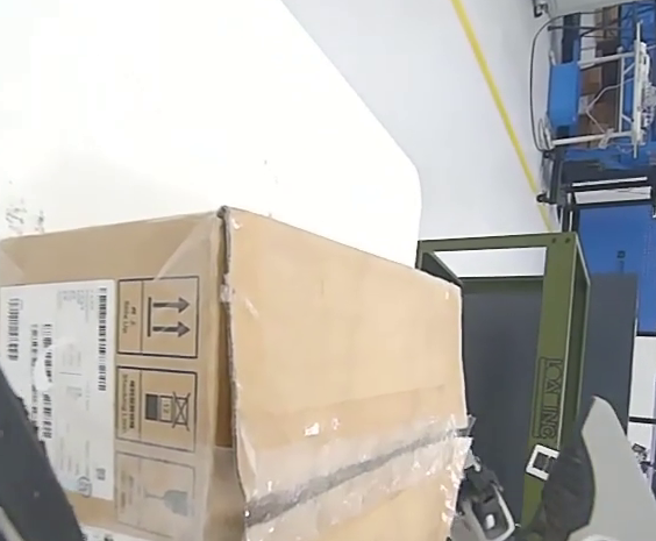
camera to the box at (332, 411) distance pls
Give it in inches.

11.1 inches.

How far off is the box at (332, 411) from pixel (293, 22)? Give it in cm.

42.7 centimetres.

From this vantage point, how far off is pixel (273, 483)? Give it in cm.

22.9 centimetres.

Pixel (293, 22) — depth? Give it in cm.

57.6 centimetres.

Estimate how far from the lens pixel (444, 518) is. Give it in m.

0.439 metres.

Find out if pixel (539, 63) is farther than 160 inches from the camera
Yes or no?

Yes.

